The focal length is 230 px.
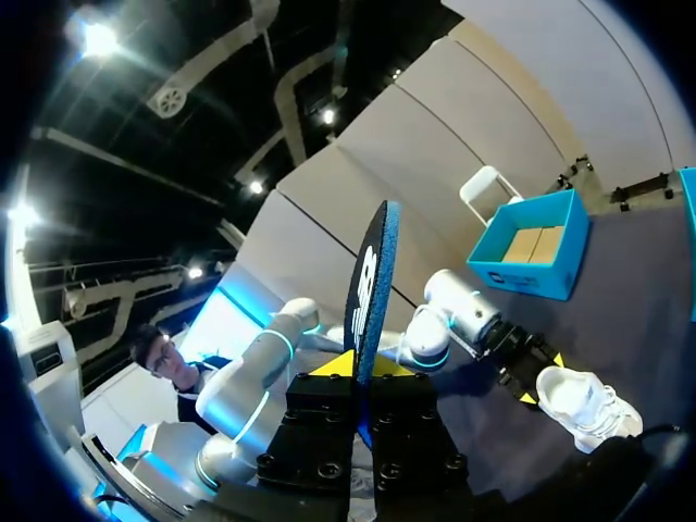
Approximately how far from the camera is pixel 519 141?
1.531 metres

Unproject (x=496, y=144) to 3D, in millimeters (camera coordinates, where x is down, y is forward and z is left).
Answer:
(-1130, 1613, -1224)

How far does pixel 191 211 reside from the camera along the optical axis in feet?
13.072

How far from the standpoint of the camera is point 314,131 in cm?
505.9

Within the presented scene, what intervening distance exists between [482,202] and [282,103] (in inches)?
177.25

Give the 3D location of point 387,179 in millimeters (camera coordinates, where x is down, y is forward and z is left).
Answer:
(-769, 1902, -220)

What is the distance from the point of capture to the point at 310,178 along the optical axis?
163.6 cm

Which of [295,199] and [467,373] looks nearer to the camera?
[467,373]

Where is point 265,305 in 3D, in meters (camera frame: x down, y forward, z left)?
(0.332, 1.886, 0.856)

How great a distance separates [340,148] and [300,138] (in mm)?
4189

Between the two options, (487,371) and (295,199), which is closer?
(487,371)

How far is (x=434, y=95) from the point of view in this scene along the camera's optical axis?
153.1cm

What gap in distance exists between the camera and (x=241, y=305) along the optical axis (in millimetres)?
1798

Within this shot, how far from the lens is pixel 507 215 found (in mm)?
774

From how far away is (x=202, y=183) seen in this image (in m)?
3.767

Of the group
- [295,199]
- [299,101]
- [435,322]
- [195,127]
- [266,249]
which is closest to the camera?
[435,322]

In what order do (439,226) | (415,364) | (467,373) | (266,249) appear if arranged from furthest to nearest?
(439,226)
(266,249)
(467,373)
(415,364)

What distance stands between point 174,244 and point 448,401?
5.935 metres

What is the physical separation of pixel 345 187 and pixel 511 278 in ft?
4.760

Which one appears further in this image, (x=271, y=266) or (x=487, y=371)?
(x=271, y=266)

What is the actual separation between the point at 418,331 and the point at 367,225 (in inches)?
53.94

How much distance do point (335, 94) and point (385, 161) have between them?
4465 mm

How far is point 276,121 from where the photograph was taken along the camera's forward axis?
4.118m
